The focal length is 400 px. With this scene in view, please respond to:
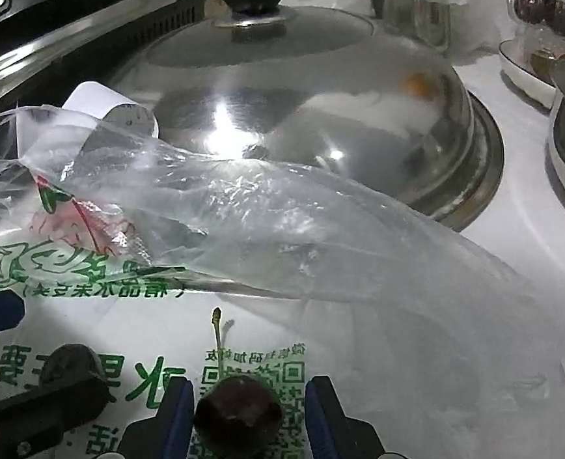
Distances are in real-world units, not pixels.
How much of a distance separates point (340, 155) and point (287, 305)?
0.078 meters

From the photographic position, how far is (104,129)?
0.151 m

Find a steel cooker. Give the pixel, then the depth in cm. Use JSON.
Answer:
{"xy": [38, 6], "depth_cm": 34.0}

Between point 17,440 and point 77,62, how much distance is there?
11.23 inches

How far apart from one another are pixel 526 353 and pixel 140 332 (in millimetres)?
161

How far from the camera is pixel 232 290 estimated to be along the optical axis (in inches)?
6.58

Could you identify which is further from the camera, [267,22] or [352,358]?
[267,22]

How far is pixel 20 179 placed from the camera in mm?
176

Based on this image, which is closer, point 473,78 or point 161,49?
point 161,49

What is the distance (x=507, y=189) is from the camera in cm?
20.9

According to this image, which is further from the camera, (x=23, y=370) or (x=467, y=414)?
(x=23, y=370)

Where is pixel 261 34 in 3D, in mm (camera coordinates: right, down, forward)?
(-10, -120, 225)

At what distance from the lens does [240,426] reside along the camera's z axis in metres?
0.106

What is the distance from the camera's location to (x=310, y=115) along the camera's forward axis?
19.2cm

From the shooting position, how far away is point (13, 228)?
18.6 centimetres

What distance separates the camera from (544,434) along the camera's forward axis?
0.358 ft

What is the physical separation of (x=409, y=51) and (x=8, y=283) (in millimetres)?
262

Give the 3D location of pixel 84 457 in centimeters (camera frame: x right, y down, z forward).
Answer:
(-7.2, 8.2, 11.6)
